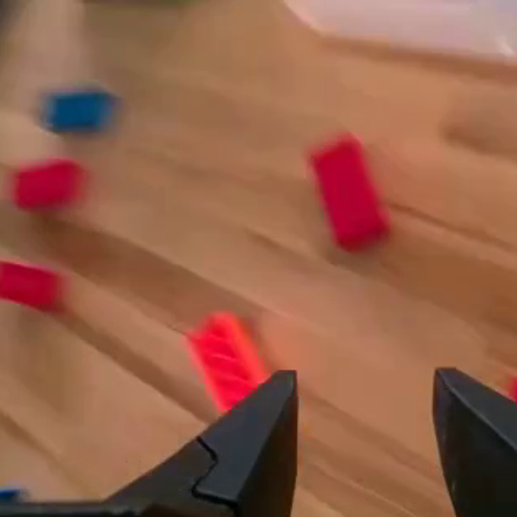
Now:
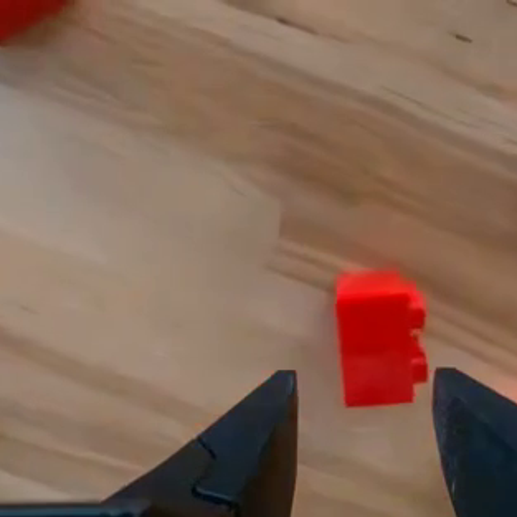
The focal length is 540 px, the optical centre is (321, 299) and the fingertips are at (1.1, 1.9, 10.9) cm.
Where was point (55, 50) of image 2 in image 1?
[380, 257]
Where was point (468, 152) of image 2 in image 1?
out of view
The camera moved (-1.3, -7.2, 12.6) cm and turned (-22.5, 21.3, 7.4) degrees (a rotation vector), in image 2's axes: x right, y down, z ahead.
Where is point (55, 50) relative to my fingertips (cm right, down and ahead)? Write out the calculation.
Same point in image 1: (380, 257)
Lens distortion: small
Corrected for the turn = (380, 257) rotated by (22.5, -21.3, -7.4) degrees = (145, 22)
Shift in x = 145 - 55 = 90 px
Pixels from centre = 145 - 321 = -176 px
Depth = (focal length * move right - pixels from centre * move ahead) / shift = (540 * (-1.3) - (-176) * 12.6) / 90 = (-702 - (-2217.6)) / 90 = 1515.6 / 90 = 16.8 cm
Right of the camera = (x - centre x) * depth / focal length = (55 - 321) * 16.8 / 540 = -8.3 cm
Down from the camera = (y - centre y) * depth / focal length = (50 - 299) * 16.8 / 540 = -7.7 cm
From the fingertips = (right, down, depth) - fingertips = (-8.3, -7.7, 16.8) - (1.1, 1.9, 10.9) = (-9.4, -9.6, 5.9) cm
Is that point where the fingertips would close? no
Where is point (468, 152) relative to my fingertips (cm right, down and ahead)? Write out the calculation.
Same point in image 1: out of view, so can't triangulate
Depth ≈ 16.1 cm
Right of the camera = (x - centre x) * depth / focal length = (468 - 321) * 16.1 / 540 = 4.4 cm
Down from the camera = (y - centre y) * depth / focal length = (152 - 299) * 16.1 / 540 = -4.4 cm
From the fingertips = (right, down, depth) - fingertips = (4.4, -4.4, 16.1) - (1.1, 1.9, 10.9) = (3.3, -6.3, 5.2) cm
Is that point where the fingertips would close? no
